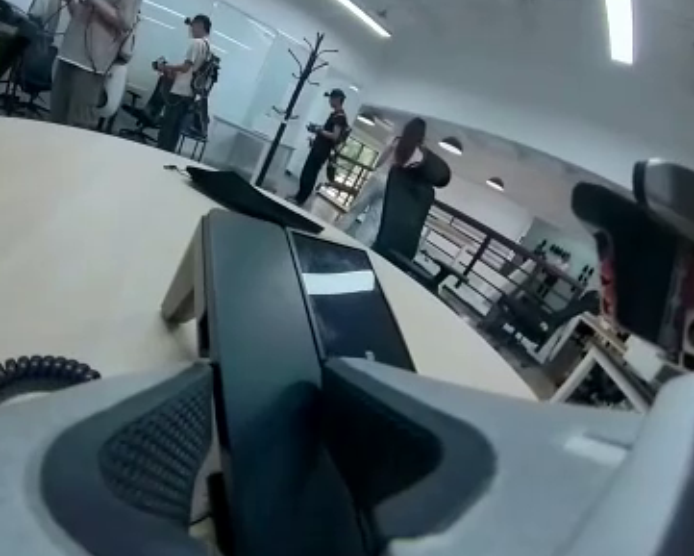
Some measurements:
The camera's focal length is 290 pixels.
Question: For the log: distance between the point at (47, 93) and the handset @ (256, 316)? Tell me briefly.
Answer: The point at (47, 93) and the handset @ (256, 316) are 178.6 inches apart.

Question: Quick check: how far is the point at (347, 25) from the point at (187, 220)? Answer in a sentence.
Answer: The estimated distance from the point at (187, 220) to the point at (347, 25) is 225.6 inches.

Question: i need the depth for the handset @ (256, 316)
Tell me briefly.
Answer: The handset @ (256, 316) lies at roughly 4.3 inches from the camera.

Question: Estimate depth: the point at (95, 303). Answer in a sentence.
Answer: The point at (95, 303) appears at a camera distance of 5.8 inches.

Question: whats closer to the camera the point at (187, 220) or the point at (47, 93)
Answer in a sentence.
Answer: Looking at the point at (187, 220) and the point at (47, 93), what sits nearer the lens is the point at (187, 220).

